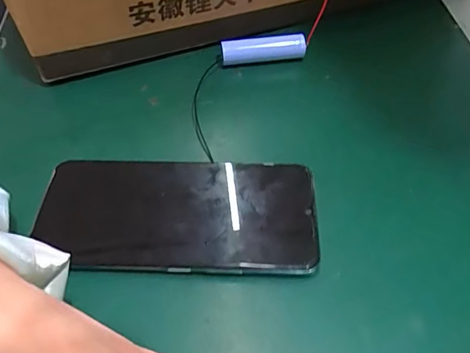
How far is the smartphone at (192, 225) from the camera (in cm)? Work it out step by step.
Opposite edges: (36, 215), (317, 221)
Actual size parallel to the image plane ≈ 16.4 cm
Size in the image = √((317 - 36)² + (221 - 215)²) = 281 px
Focal length ≈ 440 px
Depth = focal length × actual size / size in the image = 440 × 16.4 / 281 = 25.7 cm
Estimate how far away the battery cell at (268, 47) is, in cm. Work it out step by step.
Opposite edges: (222, 53), (306, 45)
Actual size parallel to the image plane ≈ 6.7 cm
Size in the image = √((306 - 222)² + (53 - 45)²) = 84 px
Depth = focal length × actual size / size in the image = 440 × 6.7 / 84 = 35.1 cm
